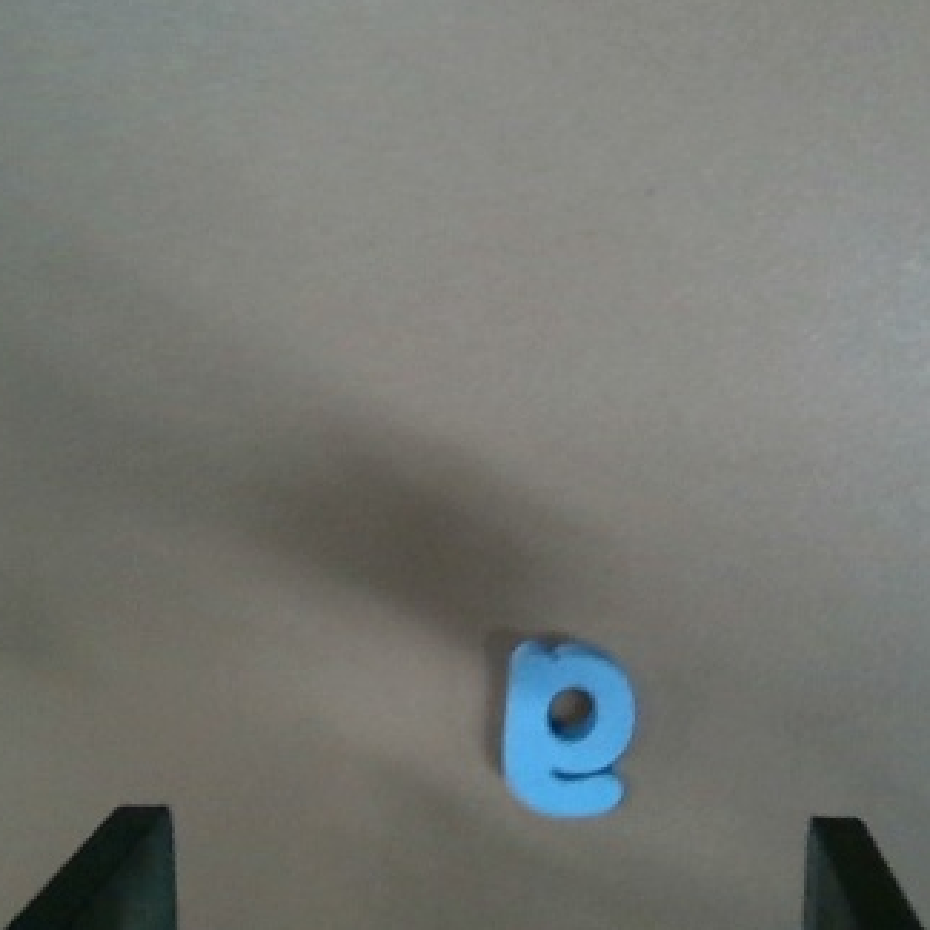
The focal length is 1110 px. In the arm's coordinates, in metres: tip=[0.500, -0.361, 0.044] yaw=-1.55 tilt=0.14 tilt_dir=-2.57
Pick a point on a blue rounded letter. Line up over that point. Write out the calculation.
Blue rounded letter: at (570, 725)
Spot straight below the gripper: (488, 721)
Gap right in the image ≈ 0.016 m
Gap up in the image ≈ -0.002 m
Image right, in the arm's axes = (cos(yaw), sin(yaw)) = (cos(-1.55), sin(-1.55)) = (0.021, -1.000)
Image up, in the arm's axes = (-sin(yaw), cos(yaw)) = (1.000, 0.021)
Move = gap right × image right + gap up × image up = 0.016 × (0.021, -1.000) + (-0.002) × (1.000, 0.021) = (-0.002, -0.016) m
Goal = tip + move = (0.500, -0.361) + (-0.002, -0.016) = (0.498, -0.377) m
Distance to move = √((-0.002)² + (-0.016)²) = 0.016 m
Lined up to begin with (within 0.02 m)? 0.016 < 0.02, so yes
